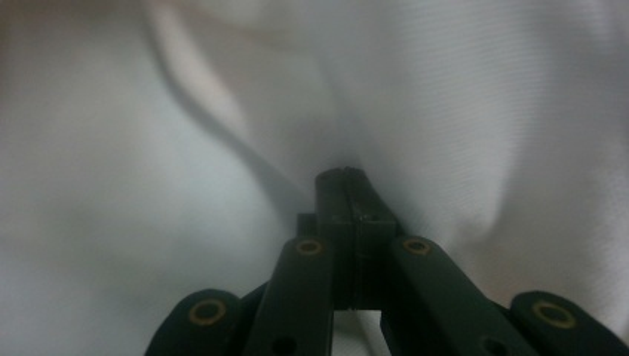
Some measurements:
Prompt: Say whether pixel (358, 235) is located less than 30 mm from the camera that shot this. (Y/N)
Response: N.

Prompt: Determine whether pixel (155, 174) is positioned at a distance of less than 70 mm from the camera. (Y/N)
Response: N.

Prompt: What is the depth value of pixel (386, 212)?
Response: Roughly 81 mm.

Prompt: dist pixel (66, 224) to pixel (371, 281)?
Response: Roughly 98 mm.

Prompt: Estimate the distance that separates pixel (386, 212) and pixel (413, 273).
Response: Roughly 21 mm.

